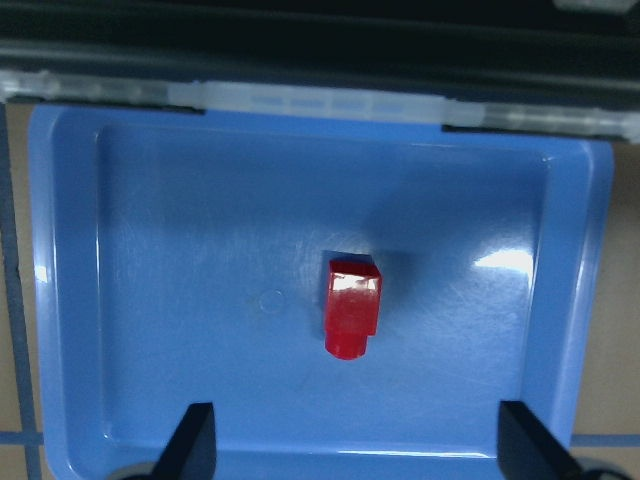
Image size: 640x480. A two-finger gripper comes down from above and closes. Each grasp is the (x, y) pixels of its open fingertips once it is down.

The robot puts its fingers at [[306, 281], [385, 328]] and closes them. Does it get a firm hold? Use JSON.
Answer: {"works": true}

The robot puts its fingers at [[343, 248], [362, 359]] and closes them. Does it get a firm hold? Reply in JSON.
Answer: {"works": true}

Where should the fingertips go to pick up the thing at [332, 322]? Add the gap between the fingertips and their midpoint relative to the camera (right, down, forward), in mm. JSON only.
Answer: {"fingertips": [[306, 305], [391, 309]], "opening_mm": 54, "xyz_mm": [16, 44, 296]}

